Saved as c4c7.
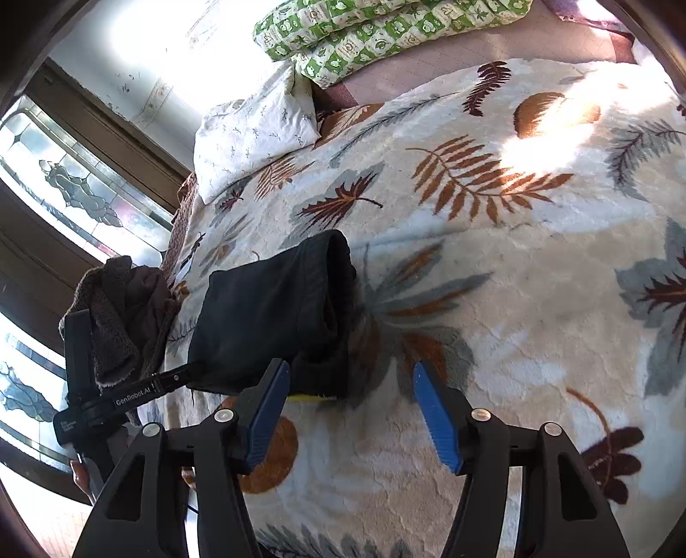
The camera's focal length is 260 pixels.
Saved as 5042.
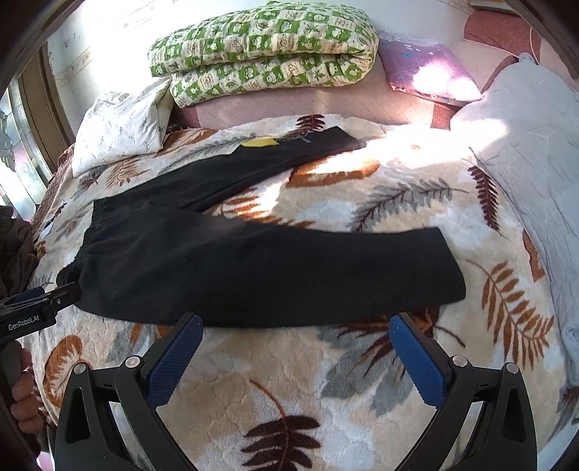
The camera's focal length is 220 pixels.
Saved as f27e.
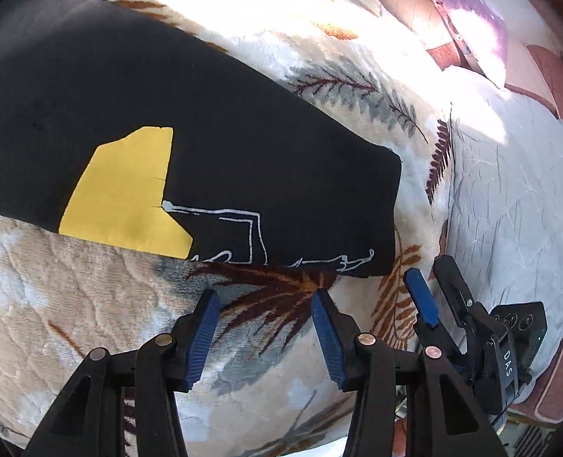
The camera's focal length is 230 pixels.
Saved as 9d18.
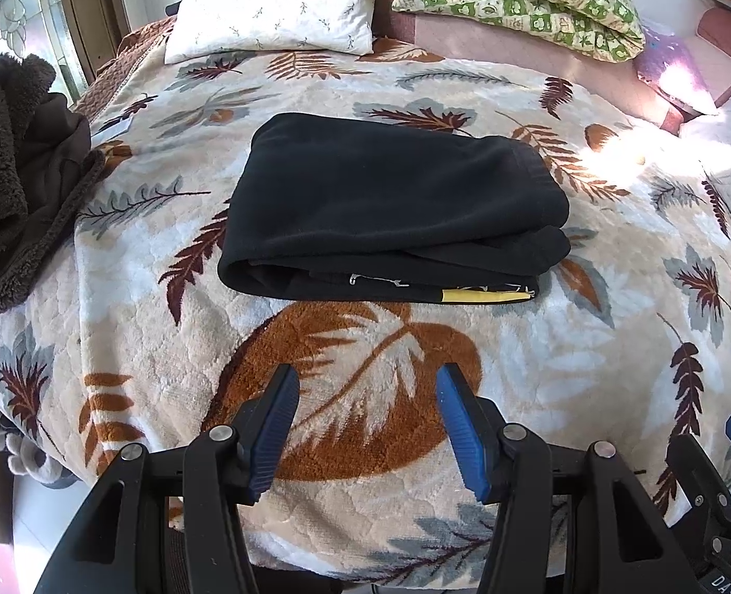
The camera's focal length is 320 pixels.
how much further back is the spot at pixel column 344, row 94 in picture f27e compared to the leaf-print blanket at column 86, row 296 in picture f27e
Estimated 3.4 inches.

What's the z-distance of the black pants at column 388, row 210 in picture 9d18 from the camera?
The black pants at column 388, row 210 in picture 9d18 sits about 6.7 inches away.

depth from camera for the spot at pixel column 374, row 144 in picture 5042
Depth: 15.0 inches.

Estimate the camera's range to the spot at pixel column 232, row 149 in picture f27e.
I'd estimate 4.2 inches.

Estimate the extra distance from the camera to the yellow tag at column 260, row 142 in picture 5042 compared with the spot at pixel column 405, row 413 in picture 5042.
Just about 9.5 inches.

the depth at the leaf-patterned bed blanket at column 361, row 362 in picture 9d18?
About 6.6 inches.

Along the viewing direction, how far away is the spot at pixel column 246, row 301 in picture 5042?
Looks like 7.8 inches.

